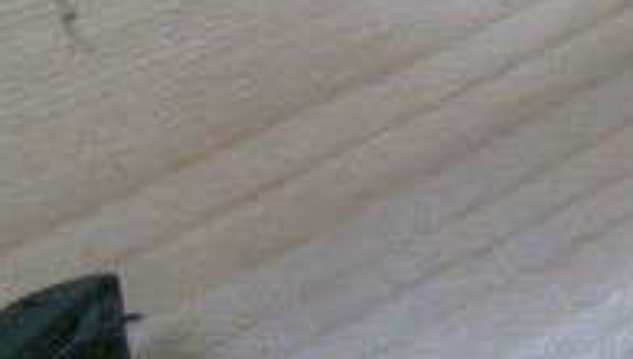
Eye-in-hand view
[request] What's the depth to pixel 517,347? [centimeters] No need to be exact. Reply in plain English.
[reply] From the lens, pixel 517,347 is about 10 cm away.
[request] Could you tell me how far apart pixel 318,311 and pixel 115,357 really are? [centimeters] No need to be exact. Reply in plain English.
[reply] Straight-line distance, pixel 318,311 to pixel 115,357: 3 cm.
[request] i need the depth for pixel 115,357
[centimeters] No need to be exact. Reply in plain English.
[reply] The estimated depth of pixel 115,357 from the camera is 8 cm.
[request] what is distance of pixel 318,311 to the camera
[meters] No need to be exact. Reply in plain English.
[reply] Pixel 318,311 sits 0.10 m from the camera.
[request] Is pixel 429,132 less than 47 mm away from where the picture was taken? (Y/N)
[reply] N.
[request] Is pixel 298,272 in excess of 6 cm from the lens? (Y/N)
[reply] Y.
